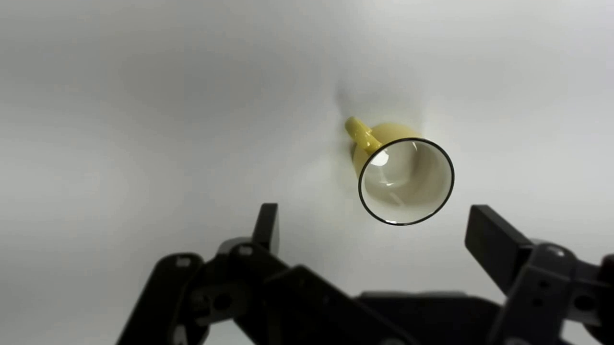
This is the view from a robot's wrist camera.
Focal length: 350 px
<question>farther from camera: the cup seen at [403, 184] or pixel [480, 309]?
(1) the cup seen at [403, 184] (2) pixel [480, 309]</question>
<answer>(1) the cup seen at [403, 184]</answer>
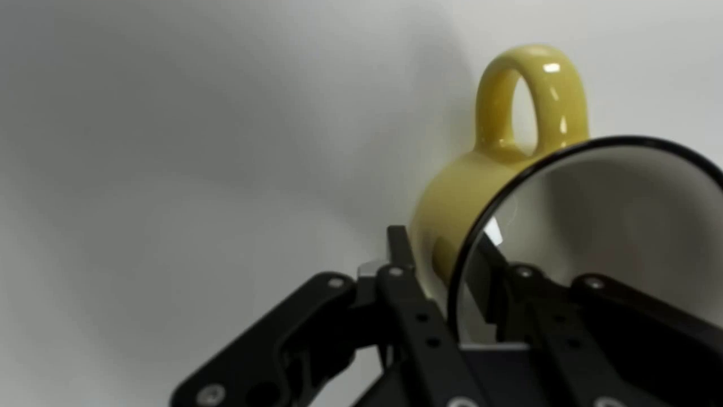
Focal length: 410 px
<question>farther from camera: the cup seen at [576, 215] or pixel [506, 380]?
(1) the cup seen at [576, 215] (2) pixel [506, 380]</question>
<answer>(1) the cup seen at [576, 215]</answer>
